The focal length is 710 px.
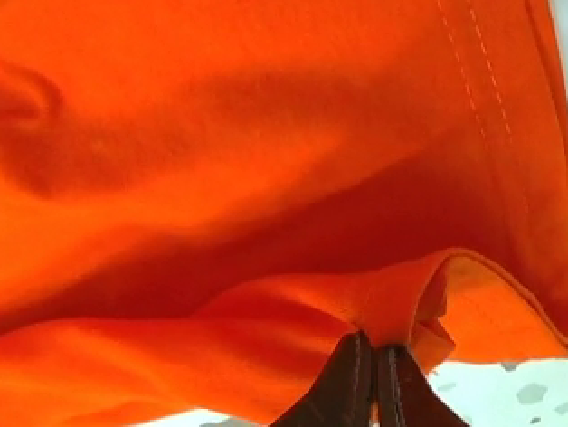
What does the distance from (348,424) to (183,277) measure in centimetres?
12.9

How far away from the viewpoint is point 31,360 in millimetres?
240

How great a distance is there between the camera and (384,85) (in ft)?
0.538

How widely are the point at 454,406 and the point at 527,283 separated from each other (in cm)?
9.1

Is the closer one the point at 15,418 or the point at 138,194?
the point at 138,194

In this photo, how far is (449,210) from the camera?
0.181 meters

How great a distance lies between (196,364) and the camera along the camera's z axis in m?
0.207

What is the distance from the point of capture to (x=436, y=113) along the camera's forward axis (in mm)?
167

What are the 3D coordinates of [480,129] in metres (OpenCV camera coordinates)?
(0.047, -0.020, 0.167)

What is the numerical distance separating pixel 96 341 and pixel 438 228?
0.365 ft

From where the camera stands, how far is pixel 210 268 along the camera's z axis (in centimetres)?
21.0

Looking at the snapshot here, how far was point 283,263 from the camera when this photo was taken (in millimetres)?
201

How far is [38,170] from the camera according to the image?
183 mm

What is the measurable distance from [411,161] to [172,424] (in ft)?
0.581

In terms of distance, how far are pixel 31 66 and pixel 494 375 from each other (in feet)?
0.574

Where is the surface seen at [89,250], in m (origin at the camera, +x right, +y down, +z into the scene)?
(-0.056, 0.011, 0.215)

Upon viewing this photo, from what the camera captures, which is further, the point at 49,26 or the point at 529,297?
the point at 529,297

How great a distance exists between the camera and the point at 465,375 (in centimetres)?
24.6

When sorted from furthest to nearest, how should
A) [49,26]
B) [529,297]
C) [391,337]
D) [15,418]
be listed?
[15,418] → [529,297] → [49,26] → [391,337]

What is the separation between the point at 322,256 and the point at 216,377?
0.047 metres

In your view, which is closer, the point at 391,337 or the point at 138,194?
the point at 391,337

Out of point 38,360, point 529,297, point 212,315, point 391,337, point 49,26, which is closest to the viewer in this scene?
point 391,337

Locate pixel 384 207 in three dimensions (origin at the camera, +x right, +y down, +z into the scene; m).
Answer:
(0.026, -0.002, 0.185)
